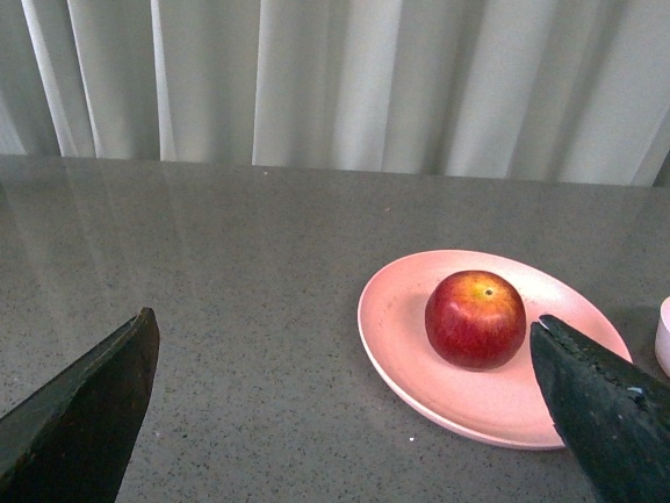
In image coordinates, must the plate at [475, 404] move up or down to reach the apple? Format: JSON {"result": "up"}
In terms of width, is the apple smaller than 9.9 cm? Format: JSON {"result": true}
Should the apple be moved right or left so that it lands in the horizontal middle of the photo? Format: JSON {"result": "left"}
